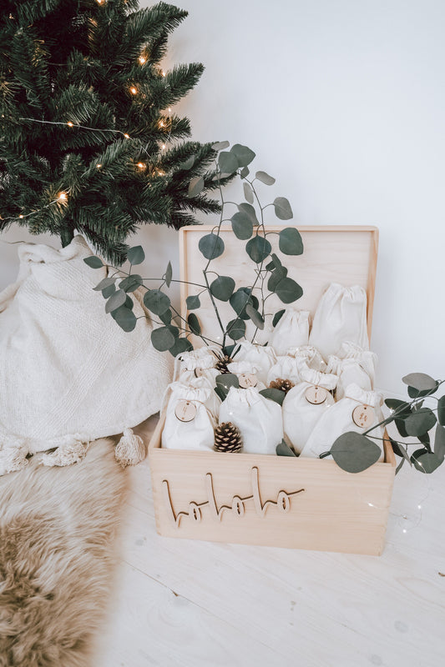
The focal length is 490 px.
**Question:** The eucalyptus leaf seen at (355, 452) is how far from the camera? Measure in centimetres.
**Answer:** 70.1

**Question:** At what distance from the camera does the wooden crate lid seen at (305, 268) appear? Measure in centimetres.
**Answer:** 107.0

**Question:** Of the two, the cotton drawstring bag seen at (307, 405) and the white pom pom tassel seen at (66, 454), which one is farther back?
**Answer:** white pom pom tassel

